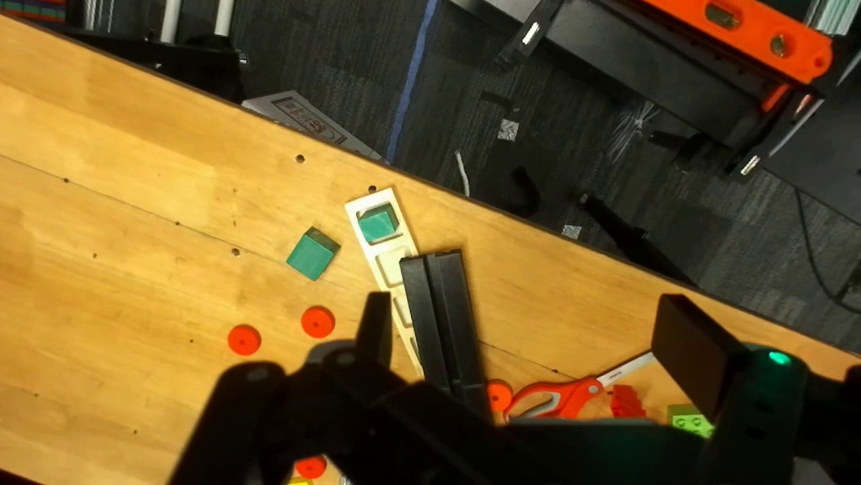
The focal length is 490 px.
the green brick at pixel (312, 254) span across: 3.9 cm
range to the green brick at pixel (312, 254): 51.8 cm
